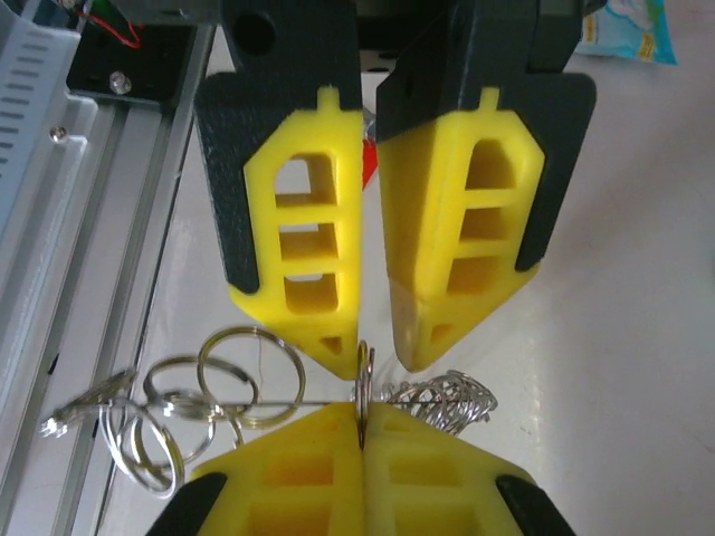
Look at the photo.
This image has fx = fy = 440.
What's the z-distance of pixel (x=26, y=315) from the camera? Use cm. Number only. Answer: 24.5
need distance pixel (x=160, y=80) to pixel (x=80, y=353)
Use cm. Number only. Answer: 18.0
I'd like the distance from the camera to pixel (x=468, y=58). Use cm. Number only. Answer: 7.1
What distance is pixel (x=699, y=254) from the camera at? Use cm. Number only. Answer: 31.2
Which is the closer of the two, pixel (x=160, y=80) or pixel (x=387, y=457)? Answer: pixel (x=387, y=457)
